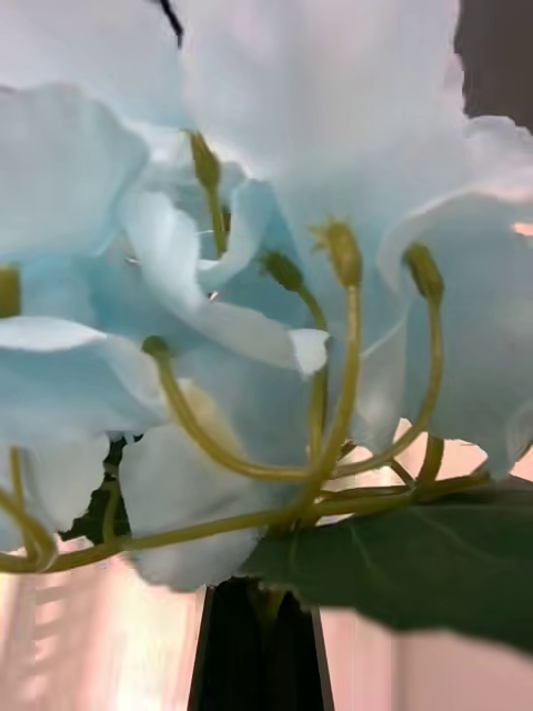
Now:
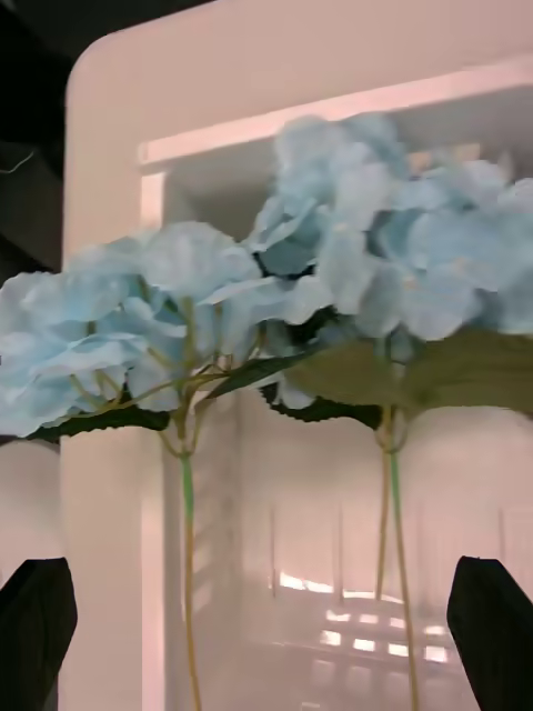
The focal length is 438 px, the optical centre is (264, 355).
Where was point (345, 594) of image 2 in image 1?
out of view
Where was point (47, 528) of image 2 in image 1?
out of view
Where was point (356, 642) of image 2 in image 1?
out of view
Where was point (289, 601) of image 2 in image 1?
out of view
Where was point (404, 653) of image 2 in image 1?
out of view
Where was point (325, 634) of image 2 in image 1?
out of view
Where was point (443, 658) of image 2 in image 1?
out of view
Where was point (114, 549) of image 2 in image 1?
out of view
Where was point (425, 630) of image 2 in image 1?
out of view
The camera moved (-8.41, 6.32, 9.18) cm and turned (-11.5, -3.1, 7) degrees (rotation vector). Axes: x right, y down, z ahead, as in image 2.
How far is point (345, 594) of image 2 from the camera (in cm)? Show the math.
In image 1: out of view, so can't triangulate
Depth by eye ≈ 31.2 cm
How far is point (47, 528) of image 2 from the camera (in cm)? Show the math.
In image 1: out of view, so can't triangulate
Depth by eye ≈ 40.8 cm
